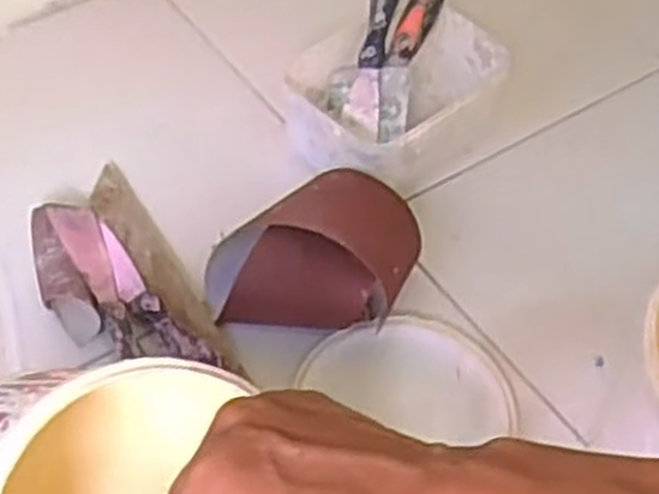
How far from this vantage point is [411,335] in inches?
31.26

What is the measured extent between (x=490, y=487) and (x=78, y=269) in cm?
54.7

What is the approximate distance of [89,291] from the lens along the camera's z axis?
0.778m

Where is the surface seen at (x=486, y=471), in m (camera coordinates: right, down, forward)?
(0.052, 0.074, 0.308)

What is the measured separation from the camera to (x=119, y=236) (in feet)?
2.742

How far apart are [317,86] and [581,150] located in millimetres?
272

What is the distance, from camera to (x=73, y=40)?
0.999 metres

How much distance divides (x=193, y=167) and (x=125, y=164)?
6.3 centimetres

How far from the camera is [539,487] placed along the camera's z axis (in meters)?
0.298

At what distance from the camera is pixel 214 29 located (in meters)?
1.032

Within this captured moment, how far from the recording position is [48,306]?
2.570 ft

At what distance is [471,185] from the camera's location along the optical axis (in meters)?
0.917

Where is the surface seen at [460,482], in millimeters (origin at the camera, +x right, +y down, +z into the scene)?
(43, 77, 305)

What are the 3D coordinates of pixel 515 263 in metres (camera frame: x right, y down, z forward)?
(0.170, 0.016, 0.876)

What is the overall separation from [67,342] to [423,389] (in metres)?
0.292

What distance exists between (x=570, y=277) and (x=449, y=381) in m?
0.181

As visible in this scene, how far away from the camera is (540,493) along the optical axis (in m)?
0.295

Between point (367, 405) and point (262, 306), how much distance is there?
0.377 feet
